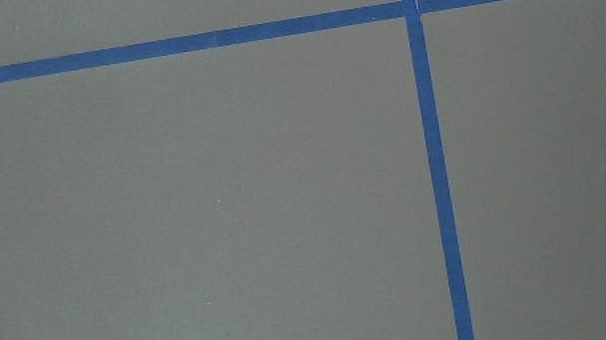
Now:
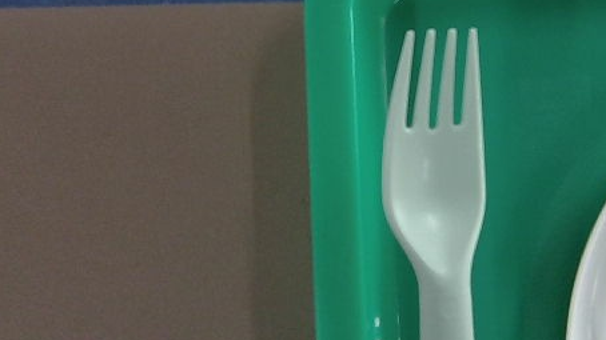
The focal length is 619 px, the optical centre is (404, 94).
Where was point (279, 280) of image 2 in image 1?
out of view
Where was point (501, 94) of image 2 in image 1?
out of view
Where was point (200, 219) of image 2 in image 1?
out of view
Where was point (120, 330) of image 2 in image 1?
out of view
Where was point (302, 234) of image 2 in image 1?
out of view
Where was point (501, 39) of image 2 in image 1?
out of view
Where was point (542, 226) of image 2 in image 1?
out of view
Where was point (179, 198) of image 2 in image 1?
out of view
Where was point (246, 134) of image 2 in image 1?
out of view
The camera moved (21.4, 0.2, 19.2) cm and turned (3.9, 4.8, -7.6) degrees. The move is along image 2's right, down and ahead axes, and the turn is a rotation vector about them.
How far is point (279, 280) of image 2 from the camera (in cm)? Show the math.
In image 1: out of view, so can't triangulate
Depth by eye: about 20.2 cm
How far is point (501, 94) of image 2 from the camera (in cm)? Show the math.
In image 1: out of view, so can't triangulate
Depth by eye: about 20.9 cm
